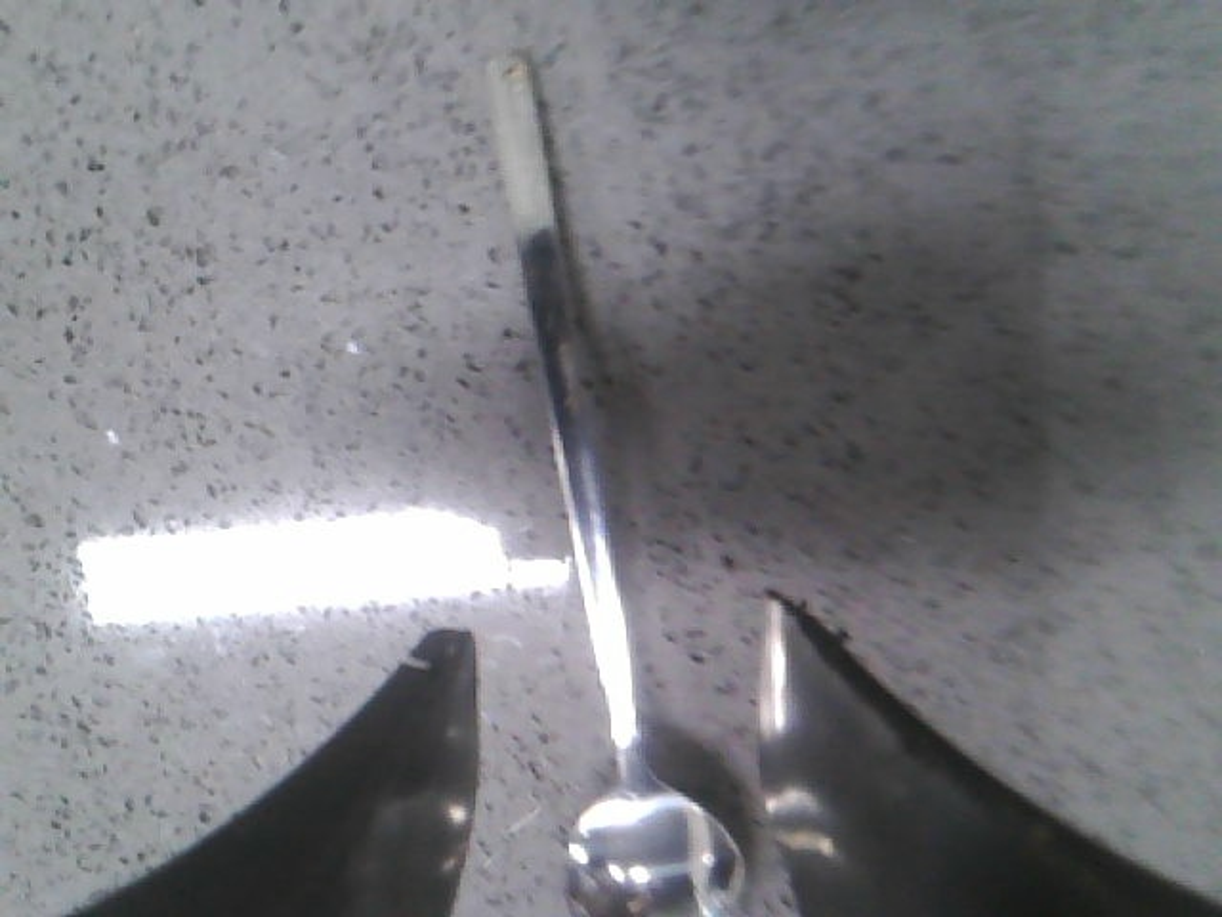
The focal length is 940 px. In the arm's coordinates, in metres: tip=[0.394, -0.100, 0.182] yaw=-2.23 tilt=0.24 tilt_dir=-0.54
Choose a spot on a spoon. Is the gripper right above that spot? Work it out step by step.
Spoon: at (652, 854)
Going straight down, the gripper lands at: (635, 549)
Gap right in the image ≈ 0.002 m
Gap up in the image ≈ -0.066 m
Image right, in the arm's axes = (cos(yaw), sin(yaw)) = (cos(-2.23), sin(-2.23)) = (-0.612, -0.790)
Image up, in the arm's axes = (-sin(yaw), cos(yaw)) = (0.790, -0.612)
Move = gap right · image right + gap up · image up = 0.002 · (-0.612, -0.790) + (-0.066) · (0.790, -0.612) = (-0.053, 0.039) m
Goal = tip + move = (0.394, -0.100) + (-0.053, 0.039) = (0.341, -0.061) m
Distance to move = √((-0.053)² + 0.039²) = 0.066 m
Lined up (within 0.02 m)? 0.066 ≥ 0.02, so no
